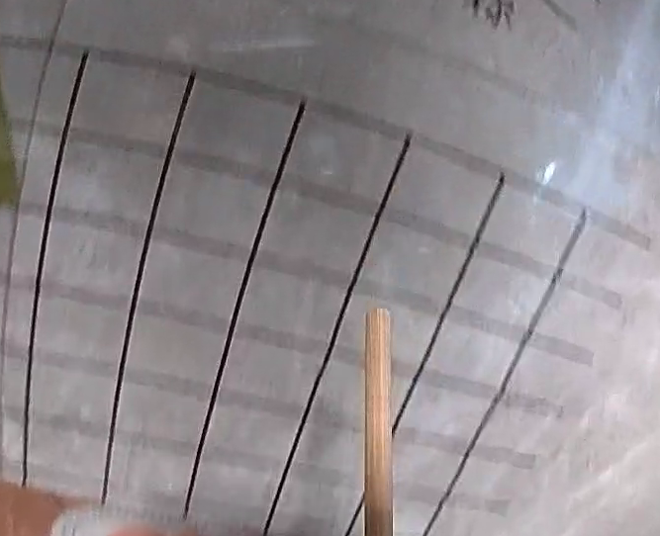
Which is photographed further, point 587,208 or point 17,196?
point 587,208

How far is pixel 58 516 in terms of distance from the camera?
257mm

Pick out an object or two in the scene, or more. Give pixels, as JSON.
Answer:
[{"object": "wooden chopstick", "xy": [377, 460]}]

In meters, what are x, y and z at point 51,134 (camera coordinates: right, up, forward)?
(-0.101, 0.053, 0.206)

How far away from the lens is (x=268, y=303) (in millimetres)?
237

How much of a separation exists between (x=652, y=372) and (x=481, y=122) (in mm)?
154

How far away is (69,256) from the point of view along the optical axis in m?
0.221

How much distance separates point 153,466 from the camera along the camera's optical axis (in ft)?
0.835

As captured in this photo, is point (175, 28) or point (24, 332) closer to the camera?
point (175, 28)

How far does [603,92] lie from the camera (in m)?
0.224

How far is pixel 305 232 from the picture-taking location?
0.754ft

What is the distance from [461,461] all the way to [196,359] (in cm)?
13.3

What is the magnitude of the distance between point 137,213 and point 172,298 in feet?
0.120

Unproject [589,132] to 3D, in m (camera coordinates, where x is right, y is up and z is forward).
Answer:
(0.102, 0.059, 0.228)

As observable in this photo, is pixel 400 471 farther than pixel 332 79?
Yes

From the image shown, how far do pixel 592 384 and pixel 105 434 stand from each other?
0.740ft

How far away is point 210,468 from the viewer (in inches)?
10.16

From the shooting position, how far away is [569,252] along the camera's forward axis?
0.244 meters
